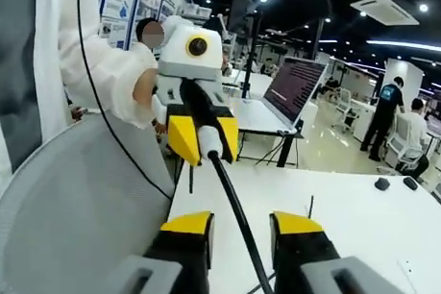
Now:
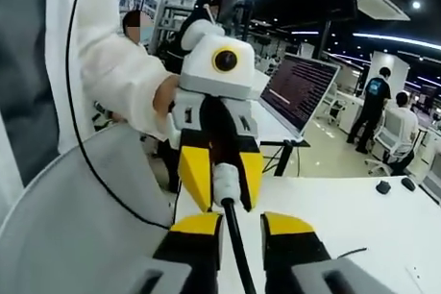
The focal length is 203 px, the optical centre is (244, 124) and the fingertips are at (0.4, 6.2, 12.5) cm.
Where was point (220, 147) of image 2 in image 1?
[200, 116]
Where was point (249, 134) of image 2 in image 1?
[223, 104]
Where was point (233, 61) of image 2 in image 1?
[204, 47]
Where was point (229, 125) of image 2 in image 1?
[205, 99]
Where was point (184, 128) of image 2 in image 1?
[169, 103]
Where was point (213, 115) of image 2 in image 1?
[191, 93]
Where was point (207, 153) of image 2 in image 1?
[190, 119]
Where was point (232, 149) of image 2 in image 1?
[211, 117]
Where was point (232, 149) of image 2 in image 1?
[210, 117]
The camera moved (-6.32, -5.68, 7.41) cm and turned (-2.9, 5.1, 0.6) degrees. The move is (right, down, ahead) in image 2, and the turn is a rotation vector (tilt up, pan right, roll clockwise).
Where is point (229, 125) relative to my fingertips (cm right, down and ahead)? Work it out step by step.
Same point in image 1: (205, 99)
Lens distortion: small
With the camera's turn undone = (205, 99) rotated by (2.9, -5.1, -0.6) degrees = (185, 88)
Shift in x = 185 - 229 = -44 px
Pixels from centre = 185 - 244 = -59 px
Depth = (focal length * move right - pixels from centre * move ahead) / shift = (203 * (-6.32) - (-59) * 7.41) / (-44) = (-1282.96 - (-437.19)) / (-44) = -845.77 / (-44) = 19.2 cm
Right of the camera = (x - centre x) * depth / focal length = (229 - 244) * 19.2 / 203 = -1.4 cm
Down from the camera = (y - centre y) * depth / focal length = (125 - 124) * 19.2 / 203 = 0.1 cm
Offset = (right, down, depth) - fingertips = (-1.4, 0.1, 19.2) - (0.4, 6.2, 12.5) = (-1.8, -6.1, 6.7) cm
Would the fingertips close on that exact spot? no
